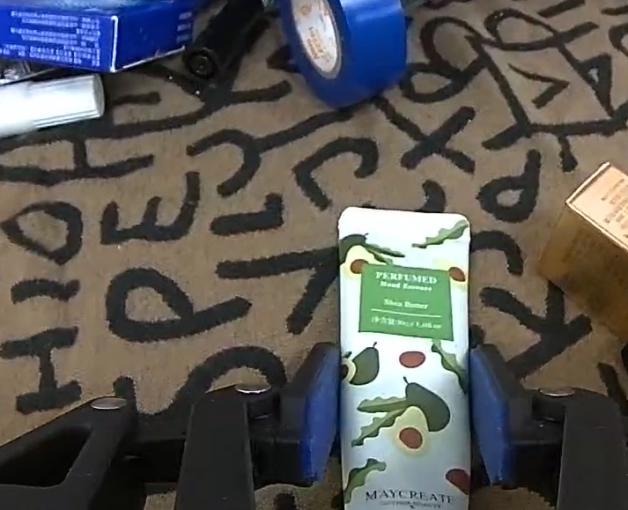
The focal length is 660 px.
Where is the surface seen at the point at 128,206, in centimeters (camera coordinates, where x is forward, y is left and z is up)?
(20.3, 5.9, 1.5)

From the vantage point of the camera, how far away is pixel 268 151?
213 mm

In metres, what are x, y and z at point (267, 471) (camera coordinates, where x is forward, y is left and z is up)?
(0.099, 0.008, -0.034)

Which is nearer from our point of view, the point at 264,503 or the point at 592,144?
the point at 264,503

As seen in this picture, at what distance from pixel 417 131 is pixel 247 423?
0.144 metres

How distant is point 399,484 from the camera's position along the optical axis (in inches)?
5.23

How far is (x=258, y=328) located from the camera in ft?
0.580

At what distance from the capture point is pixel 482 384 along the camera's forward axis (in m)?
0.126

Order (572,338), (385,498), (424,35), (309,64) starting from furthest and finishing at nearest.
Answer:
(424,35)
(309,64)
(572,338)
(385,498)

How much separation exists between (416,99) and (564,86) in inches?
2.32

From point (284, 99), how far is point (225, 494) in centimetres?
17.3

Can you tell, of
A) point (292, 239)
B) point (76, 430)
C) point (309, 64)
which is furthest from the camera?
point (309, 64)

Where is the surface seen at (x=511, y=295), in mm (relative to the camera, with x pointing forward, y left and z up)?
(179, -55, -12)

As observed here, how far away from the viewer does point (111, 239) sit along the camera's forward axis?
19.5 centimetres

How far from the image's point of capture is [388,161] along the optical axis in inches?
8.19

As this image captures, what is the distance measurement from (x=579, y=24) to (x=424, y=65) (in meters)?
0.080

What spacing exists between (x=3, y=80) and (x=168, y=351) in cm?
12.1

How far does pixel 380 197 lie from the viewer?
0.656 ft

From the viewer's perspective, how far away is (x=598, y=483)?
0.235 ft

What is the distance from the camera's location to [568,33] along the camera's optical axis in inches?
9.82

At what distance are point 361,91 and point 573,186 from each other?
0.076 m

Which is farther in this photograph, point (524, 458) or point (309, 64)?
point (309, 64)
